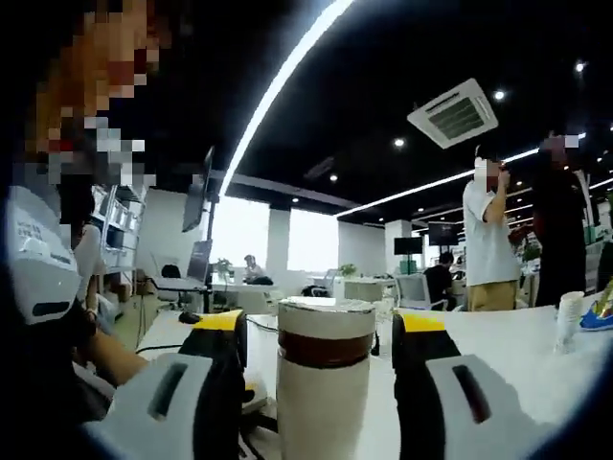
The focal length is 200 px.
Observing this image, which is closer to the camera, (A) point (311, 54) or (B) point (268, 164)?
(A) point (311, 54)

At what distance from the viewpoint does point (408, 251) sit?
3.635 metres

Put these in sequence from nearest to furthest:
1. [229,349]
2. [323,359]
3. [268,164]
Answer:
[229,349]
[323,359]
[268,164]

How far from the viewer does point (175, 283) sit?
2.752 ft

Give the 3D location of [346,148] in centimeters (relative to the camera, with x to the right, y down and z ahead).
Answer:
(48.7, -125.2, 315.7)

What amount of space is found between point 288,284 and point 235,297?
85.17 inches

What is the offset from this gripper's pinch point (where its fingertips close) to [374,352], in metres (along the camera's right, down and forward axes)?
(0.144, 0.294, 0.325)

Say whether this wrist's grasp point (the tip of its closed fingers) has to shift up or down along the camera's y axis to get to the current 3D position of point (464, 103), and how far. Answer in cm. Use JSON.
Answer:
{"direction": "up", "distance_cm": 137.3}

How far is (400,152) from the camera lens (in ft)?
10.188

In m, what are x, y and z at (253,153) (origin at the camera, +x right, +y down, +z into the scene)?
(-1.131, -1.249, 3.334)

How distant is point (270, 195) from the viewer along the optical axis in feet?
16.144

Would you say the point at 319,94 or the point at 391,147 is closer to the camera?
the point at 319,94

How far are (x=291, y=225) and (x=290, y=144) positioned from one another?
243.7cm

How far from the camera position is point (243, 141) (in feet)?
8.210

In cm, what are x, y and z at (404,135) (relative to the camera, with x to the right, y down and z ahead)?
(134.5, -135.1, 267.8)

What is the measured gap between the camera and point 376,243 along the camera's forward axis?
605.6cm

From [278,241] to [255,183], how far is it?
1537 millimetres

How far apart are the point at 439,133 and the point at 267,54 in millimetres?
2228

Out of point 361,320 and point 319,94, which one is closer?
point 361,320

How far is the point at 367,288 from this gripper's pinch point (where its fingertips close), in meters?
3.721

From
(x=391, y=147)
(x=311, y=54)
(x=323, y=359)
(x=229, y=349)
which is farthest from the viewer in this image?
(x=391, y=147)

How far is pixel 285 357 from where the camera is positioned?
0.097 metres

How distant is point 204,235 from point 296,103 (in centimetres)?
332.0

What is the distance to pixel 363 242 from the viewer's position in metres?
5.866

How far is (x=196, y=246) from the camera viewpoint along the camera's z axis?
41.12 inches

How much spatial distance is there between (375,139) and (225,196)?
3.572 m

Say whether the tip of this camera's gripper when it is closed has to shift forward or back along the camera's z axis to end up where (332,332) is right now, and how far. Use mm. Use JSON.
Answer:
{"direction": "back", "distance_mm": 35}
